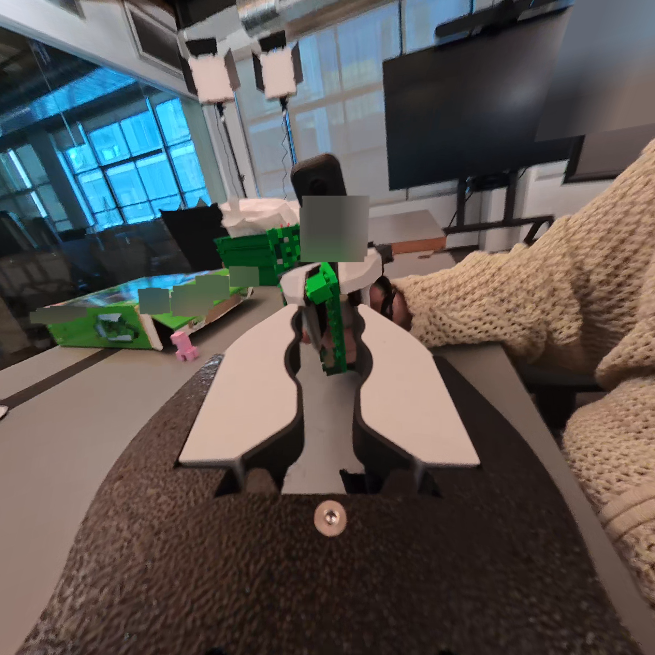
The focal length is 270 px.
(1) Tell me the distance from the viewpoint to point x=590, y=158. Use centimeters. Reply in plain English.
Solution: About 74 cm.
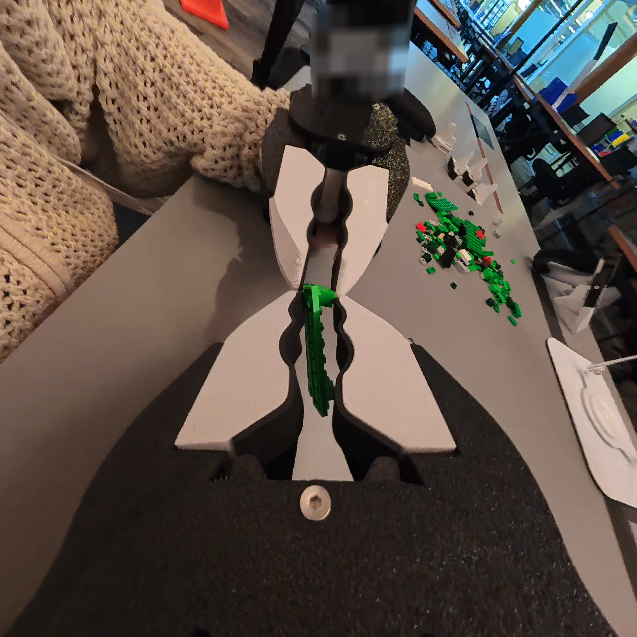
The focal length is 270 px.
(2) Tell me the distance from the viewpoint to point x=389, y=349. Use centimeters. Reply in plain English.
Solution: About 9 cm.
